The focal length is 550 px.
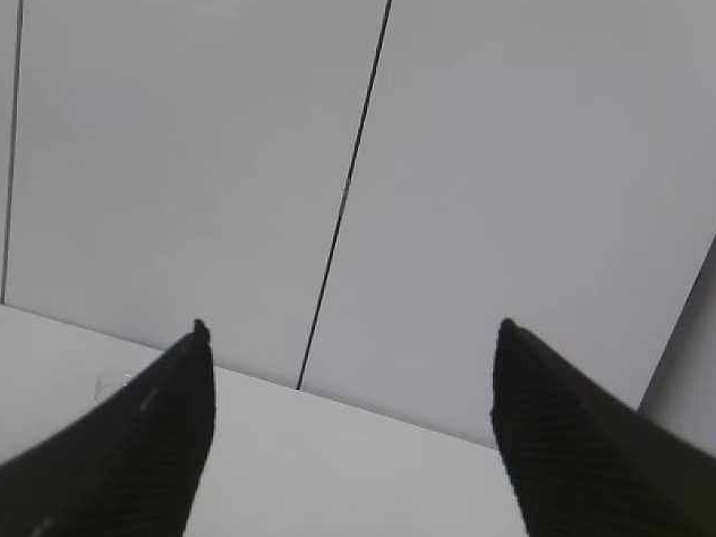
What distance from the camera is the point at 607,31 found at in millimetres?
514

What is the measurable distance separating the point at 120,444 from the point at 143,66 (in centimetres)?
59.7

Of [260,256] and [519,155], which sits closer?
[519,155]

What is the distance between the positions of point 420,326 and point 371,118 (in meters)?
0.245

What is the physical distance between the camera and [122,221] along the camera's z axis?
0.660 metres

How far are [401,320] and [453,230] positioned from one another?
12.4cm

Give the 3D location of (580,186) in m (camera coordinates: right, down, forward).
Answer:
(0.228, -0.084, 0.569)

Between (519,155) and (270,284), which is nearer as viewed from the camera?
(519,155)

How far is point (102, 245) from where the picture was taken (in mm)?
676

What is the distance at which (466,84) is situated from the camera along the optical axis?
0.547 meters

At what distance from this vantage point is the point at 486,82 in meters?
0.544

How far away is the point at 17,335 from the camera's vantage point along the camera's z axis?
2.233 feet

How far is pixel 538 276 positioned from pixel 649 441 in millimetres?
554

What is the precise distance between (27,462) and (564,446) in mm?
76

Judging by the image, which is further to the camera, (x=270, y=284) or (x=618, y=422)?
(x=270, y=284)

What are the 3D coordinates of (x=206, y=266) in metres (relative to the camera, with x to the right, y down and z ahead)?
(-0.181, -0.002, 0.666)

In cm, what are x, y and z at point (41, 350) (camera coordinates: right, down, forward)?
(-37.2, 9.6, 66.5)

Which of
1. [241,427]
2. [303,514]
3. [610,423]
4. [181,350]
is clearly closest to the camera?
[610,423]

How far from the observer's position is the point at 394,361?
67.3 cm

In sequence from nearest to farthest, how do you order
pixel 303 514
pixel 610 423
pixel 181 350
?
pixel 610 423, pixel 181 350, pixel 303 514

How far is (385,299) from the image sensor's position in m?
0.645

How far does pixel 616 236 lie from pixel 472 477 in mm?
305

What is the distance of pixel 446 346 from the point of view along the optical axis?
0.656m
